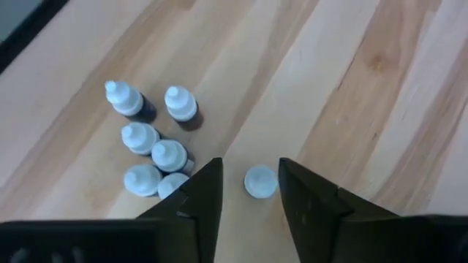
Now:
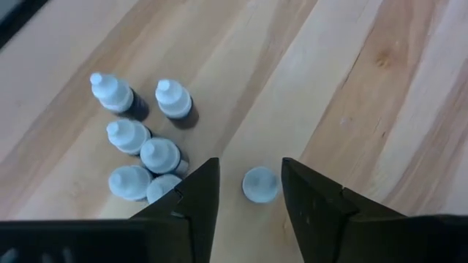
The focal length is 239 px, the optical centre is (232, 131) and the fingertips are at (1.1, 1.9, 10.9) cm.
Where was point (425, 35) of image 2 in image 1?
[416, 40]
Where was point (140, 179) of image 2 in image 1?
[152, 177]
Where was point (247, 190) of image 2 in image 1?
[249, 186]
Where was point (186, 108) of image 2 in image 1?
[192, 111]
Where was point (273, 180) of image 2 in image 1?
[272, 177]
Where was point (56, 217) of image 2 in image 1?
[73, 213]
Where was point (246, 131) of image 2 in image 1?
[248, 132]
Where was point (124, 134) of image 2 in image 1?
[137, 137]
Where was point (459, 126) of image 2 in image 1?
[445, 127]
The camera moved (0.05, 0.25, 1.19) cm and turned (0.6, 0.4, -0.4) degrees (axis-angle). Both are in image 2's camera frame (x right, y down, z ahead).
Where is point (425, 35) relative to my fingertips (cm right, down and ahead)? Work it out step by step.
In image 1: (416, 40)
Lens distortion: small
Without the rotation = (416, 40) rotated by (-0.6, -0.4, 0.4) degrees = (413, 45)
Parallax in x = 413 - 425 = -12 px
Pixels from centre = 413 - 232 = 181 px
Depth = (focal length · move right - pixels from centre · move ahead) / parallax = (239 · 0.05 - 181 · 1.19) / (-12) = (11.95 - 215.39) / (-12) = -203.44 / (-12) = 17.0 cm
Right of the camera ≈ 14.0 cm
Down from the camera ≈ -6.9 cm
From the fingertips = (right, down, depth) - fingertips = (14.0, -6.9, 17.0) - (1.1, 1.9, 10.9) = (12.9, -8.8, 6.1) cm
Between the fingers? no
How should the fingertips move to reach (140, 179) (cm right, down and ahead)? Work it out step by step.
In image 1: (152, 177)
Lens distortion: small
Without the rotation = (152, 177) rotated by (-0.6, -0.4, 0.4) degrees = (150, 179)
Parallax in x = 150 - 140 = 10 px
Pixels from centre = 150 - 232 = -82 px
Depth = (focal length · move right - pixels from centre · move ahead) / parallax = (239 · 0.05 - (-82) · 1.19) / 10 = (11.95 - (-97.58)) / 10 = 109.53 / 10 = 11.0 cm
Right of the camera = (x - centre x) · depth / focal length = (140 - 232) · 11.0 / 239 = -4.2 cm
Down from the camera = (y - centre y) · depth / focal length = (179 - 131) · 11.0 / 239 = 2.2 cm
From the fingertips = (right, down, depth) - fingertips = (-4.2, 2.2, 11.0) - (1.1, 1.9, 10.9) = (-5.3, 0.3, 0.1) cm
Between the fingers? no
